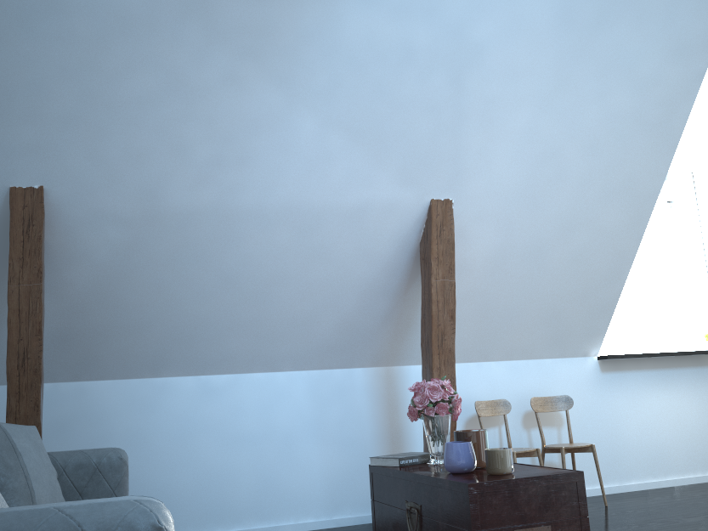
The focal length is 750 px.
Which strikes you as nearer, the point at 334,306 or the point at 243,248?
the point at 243,248

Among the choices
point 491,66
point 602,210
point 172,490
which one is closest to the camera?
point 491,66

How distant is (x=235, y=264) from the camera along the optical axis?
166 inches

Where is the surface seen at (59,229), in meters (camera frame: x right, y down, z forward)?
(-1.49, -0.18, 3.83)

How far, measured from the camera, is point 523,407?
518 centimetres

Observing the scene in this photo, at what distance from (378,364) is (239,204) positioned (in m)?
1.51

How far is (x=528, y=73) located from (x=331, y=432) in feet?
8.03

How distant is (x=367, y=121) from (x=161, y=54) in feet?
3.62

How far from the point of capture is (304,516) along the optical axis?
4.58 metres

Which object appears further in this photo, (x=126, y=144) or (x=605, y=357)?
(x=605, y=357)

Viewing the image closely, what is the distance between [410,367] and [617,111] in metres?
2.05

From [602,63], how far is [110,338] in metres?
3.17

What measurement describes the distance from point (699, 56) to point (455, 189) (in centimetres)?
164

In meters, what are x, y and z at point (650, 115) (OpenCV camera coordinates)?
(1.78, -0.90, 4.49)

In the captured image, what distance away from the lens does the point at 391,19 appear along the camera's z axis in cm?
374

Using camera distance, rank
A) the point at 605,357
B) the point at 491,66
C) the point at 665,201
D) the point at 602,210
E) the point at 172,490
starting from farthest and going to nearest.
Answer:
1. the point at 665,201
2. the point at 605,357
3. the point at 602,210
4. the point at 172,490
5. the point at 491,66

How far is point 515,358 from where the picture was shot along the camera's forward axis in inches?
205

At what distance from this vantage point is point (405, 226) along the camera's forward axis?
4.41m

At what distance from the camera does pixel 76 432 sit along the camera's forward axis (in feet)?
14.0

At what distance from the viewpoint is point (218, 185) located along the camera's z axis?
3942 millimetres

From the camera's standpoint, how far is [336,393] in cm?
478

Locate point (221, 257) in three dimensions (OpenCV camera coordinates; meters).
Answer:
(-0.73, -0.04, 4.17)

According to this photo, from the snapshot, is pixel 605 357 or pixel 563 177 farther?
pixel 605 357
